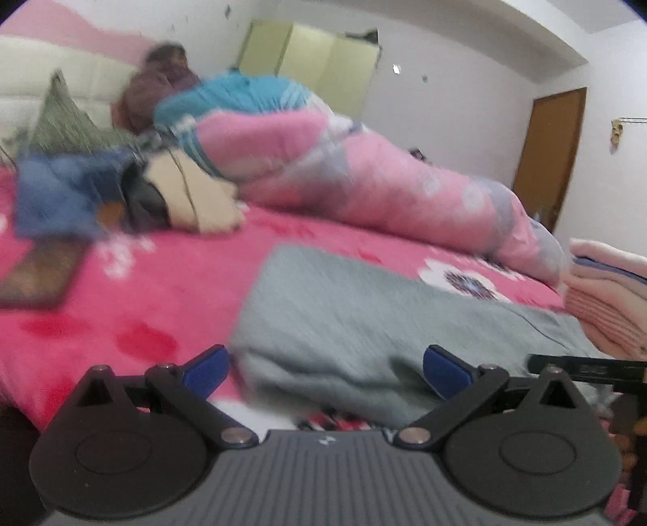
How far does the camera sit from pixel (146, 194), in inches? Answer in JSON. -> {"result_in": 14.2}
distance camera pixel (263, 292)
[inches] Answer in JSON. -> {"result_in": 9.9}
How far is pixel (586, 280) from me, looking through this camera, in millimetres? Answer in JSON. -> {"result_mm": 520}
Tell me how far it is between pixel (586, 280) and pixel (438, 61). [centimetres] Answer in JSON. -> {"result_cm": 256.2}
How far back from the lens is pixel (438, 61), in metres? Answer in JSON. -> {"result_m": 2.090}
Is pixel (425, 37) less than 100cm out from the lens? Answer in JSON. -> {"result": false}
